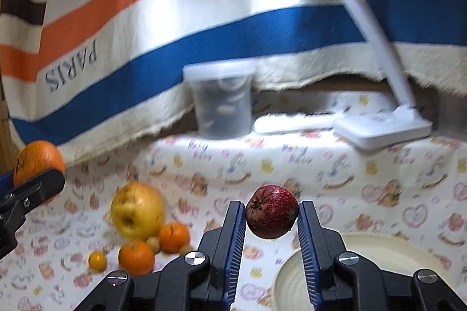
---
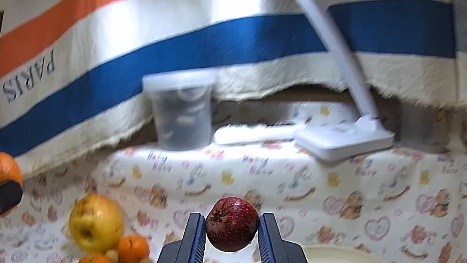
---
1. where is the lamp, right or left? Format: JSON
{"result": "right"}
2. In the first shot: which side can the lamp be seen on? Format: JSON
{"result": "right"}
